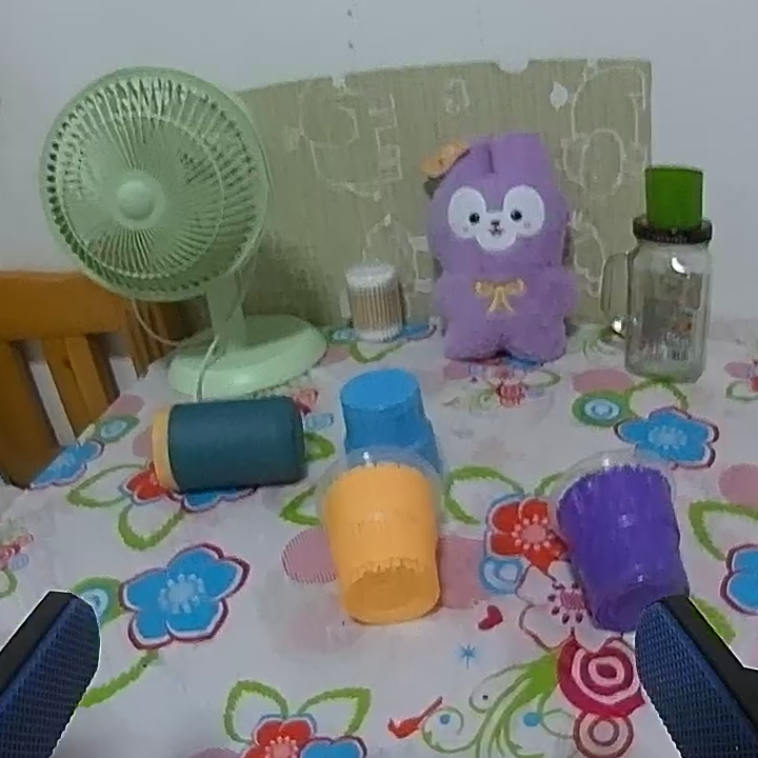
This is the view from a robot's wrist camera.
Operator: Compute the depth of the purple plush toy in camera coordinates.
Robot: Depth: 22.5 in.
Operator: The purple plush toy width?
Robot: I'd say 4.9 in.
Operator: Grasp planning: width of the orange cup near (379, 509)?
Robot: I'd say 2.4 in.
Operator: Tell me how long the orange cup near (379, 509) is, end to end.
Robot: My estimate is 3.8 in.
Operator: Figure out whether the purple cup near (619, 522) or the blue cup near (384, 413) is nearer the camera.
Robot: The purple cup, it seems.
